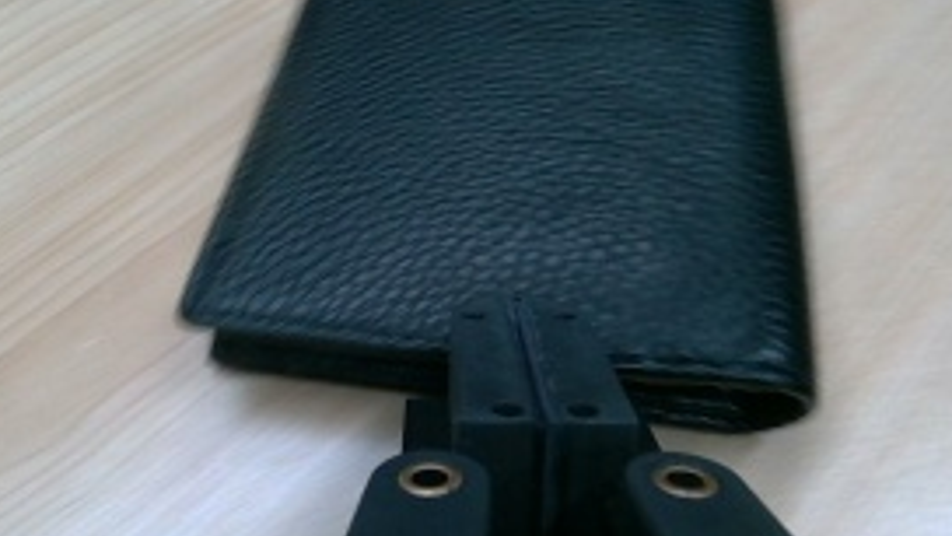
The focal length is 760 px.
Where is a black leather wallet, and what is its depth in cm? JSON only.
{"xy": [523, 131], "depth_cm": 12.3}
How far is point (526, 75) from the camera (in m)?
0.133
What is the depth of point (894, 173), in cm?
14.4
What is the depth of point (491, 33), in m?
0.142
